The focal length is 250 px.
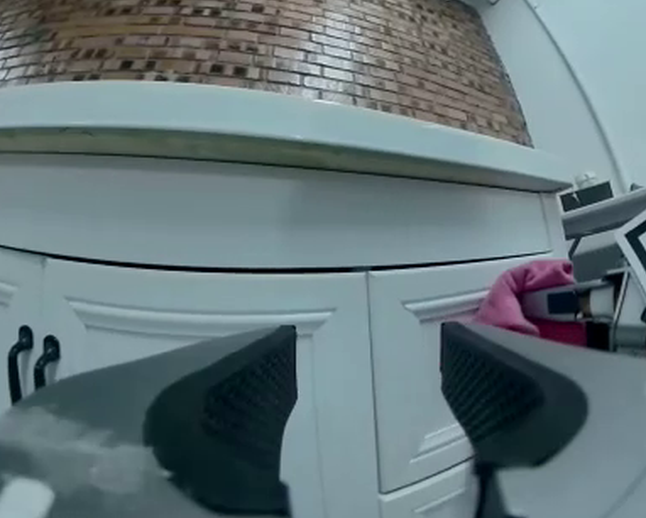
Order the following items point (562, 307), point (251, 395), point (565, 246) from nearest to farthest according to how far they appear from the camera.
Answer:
point (251, 395), point (562, 307), point (565, 246)

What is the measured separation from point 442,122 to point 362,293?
0.892 m

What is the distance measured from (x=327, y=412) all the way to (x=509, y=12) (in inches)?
71.55

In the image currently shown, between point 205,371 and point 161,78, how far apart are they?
942 mm

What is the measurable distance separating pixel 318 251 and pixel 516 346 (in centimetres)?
17.1

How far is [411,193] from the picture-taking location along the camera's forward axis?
242 mm

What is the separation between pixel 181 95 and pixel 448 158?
0.244 metres

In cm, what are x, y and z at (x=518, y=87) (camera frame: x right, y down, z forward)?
(98.2, -82.3, 85.4)

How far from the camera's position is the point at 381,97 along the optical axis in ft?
2.484

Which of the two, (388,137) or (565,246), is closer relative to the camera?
(388,137)

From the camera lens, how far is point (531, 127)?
861 mm

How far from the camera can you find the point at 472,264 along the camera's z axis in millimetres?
247

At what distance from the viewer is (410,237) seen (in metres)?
0.238

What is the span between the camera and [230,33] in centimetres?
66.0

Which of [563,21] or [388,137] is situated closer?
[388,137]

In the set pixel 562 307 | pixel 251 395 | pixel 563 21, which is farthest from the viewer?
pixel 563 21

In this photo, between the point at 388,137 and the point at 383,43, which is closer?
the point at 388,137

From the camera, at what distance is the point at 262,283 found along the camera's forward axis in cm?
20.9

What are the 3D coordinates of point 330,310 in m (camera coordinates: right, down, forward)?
(0.006, 0.043, 0.218)

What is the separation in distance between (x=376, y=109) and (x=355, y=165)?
2.282 feet

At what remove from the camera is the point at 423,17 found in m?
0.815

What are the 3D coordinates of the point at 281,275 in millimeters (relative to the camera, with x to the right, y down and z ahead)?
(-33, 13, 212)

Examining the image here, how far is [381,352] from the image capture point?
224 millimetres
